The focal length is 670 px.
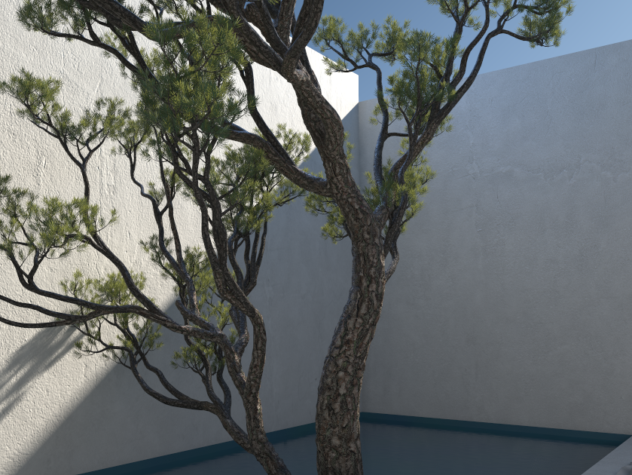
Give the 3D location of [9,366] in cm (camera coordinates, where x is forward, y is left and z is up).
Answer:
(313, 147, -61)

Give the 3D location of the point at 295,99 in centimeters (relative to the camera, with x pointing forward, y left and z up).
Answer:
(528, 16, 107)

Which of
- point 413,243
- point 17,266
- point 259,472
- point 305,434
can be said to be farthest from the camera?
point 413,243

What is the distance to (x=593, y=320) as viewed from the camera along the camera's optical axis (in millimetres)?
4758

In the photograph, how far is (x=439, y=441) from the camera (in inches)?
180

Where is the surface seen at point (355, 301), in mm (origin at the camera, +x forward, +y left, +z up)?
(2468, -145, -240)

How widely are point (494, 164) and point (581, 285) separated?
1.15 metres

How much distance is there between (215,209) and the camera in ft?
7.77

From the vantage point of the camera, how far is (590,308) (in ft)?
15.7

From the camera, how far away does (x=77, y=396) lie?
342 centimetres

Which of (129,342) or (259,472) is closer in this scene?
(129,342)

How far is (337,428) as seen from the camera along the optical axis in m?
2.37

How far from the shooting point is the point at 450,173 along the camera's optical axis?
5.50m

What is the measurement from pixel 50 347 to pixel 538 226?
3.54 metres

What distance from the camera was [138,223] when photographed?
12.7ft

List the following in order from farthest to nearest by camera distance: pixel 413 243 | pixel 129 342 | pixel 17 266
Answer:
1. pixel 413 243
2. pixel 129 342
3. pixel 17 266

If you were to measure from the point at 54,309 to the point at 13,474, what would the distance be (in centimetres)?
82

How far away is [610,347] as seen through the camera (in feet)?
15.3

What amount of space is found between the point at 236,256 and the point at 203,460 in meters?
1.36

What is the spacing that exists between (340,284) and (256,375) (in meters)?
3.00

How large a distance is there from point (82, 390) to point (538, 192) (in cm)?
352

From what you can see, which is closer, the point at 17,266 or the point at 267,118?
the point at 17,266

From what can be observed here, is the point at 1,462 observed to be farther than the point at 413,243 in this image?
No
